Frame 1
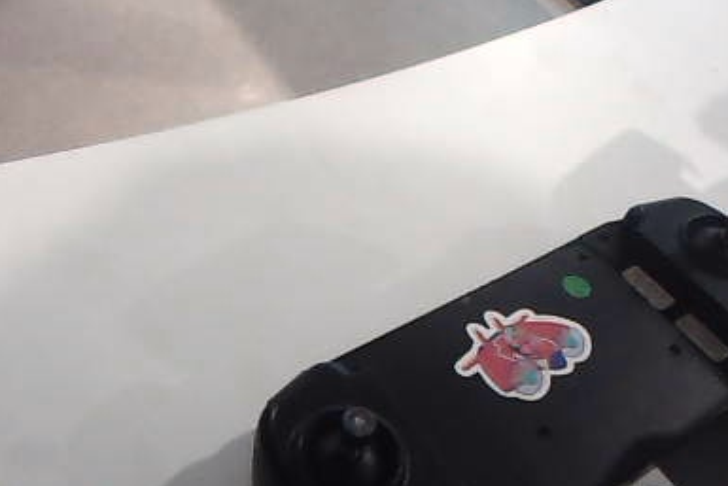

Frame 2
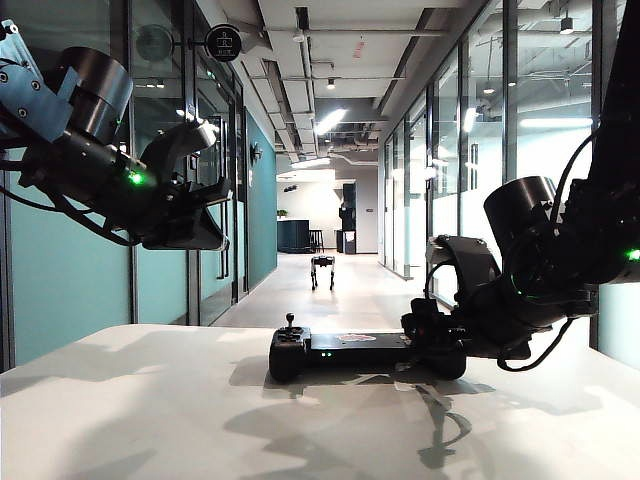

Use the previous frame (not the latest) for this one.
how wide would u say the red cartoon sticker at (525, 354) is About 3.6 cm
